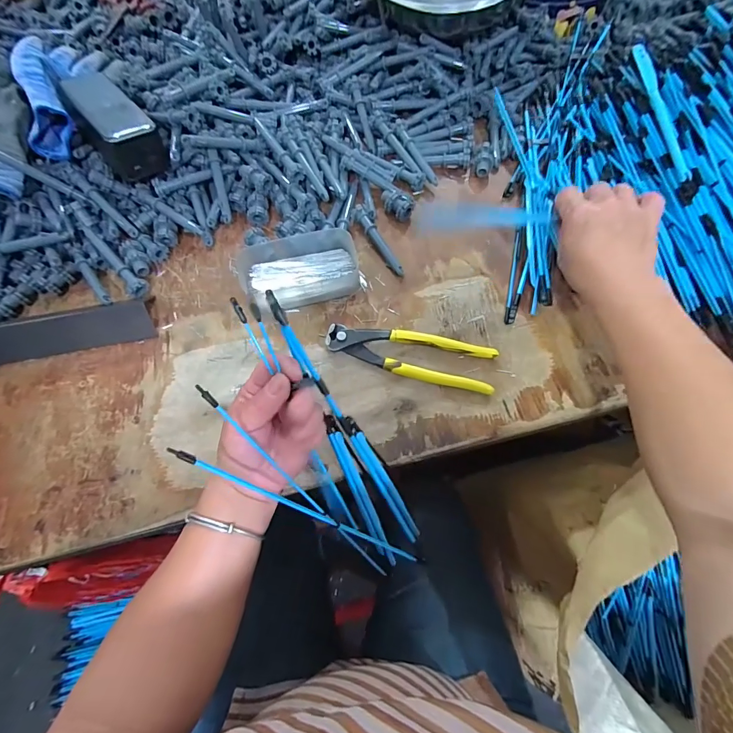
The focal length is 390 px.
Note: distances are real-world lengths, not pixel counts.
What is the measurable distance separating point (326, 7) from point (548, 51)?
1.021ft

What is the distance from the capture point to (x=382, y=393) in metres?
0.37

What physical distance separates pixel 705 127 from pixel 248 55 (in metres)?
0.54

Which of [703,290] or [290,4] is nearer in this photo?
[703,290]

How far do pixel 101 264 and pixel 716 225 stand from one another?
0.63 metres

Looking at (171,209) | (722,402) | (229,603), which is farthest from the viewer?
(171,209)

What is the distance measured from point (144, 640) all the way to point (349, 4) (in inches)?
30.04

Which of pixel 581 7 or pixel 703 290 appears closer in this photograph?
pixel 703 290

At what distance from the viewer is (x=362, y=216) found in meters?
0.44

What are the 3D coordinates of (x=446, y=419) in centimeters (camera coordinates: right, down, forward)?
(7.4, 4.9, 36.2)

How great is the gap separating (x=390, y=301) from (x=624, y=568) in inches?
12.54

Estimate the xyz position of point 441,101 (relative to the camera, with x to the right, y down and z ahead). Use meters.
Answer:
(0.098, -0.347, 0.510)

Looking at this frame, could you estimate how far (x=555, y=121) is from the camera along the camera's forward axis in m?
0.47

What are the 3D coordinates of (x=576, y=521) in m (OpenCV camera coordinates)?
(0.226, 0.167, 0.419)

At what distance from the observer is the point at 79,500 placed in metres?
0.34

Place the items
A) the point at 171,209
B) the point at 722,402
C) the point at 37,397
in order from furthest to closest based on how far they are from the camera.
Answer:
1. the point at 171,209
2. the point at 37,397
3. the point at 722,402

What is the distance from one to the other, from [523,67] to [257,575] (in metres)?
0.73

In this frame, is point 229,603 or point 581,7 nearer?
point 229,603

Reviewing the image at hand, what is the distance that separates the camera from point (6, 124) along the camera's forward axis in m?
0.41

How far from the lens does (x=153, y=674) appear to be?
0.26 m

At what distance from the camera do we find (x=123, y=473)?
0.35 m

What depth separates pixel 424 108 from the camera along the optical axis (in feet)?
1.70

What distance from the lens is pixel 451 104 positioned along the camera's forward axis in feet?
1.65
